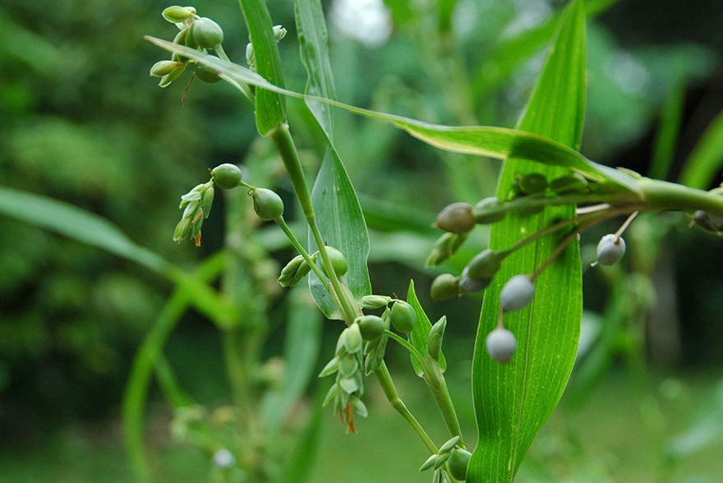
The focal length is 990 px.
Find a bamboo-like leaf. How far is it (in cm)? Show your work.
Location: (449, 136)
Opposite edges: (145, 37), (634, 181)
Size in the image = √((634 − 145)² + (181 − 37)²) = 510 px
True size ≈ 11.7 cm
Depth = focal length × true size ÷ size in the image = 990 × 11.7 ÷ 510 = 22.7 cm
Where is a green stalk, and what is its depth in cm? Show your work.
Location: (308, 212)
Opposite edges: (278, 125), (351, 322)
Size in the image = √((351 − 278)² + (322 − 125)²) = 210 px
True size ≈ 5.2 cm
Depth = focal length × true size ÷ size in the image = 990 × 5.2 ÷ 210 = 24.5 cm
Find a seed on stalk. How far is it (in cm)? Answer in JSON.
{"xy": [456, 218], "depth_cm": 21.7}
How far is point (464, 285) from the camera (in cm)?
23.0
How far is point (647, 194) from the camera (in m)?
0.215
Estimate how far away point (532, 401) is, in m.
0.282
